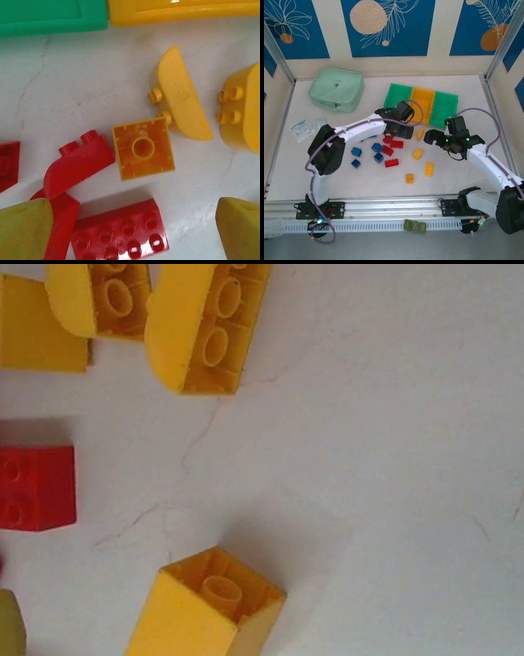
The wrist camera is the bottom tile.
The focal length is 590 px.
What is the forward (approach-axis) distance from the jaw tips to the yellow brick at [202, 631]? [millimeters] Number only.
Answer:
55
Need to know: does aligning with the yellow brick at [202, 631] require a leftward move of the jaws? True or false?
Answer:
True
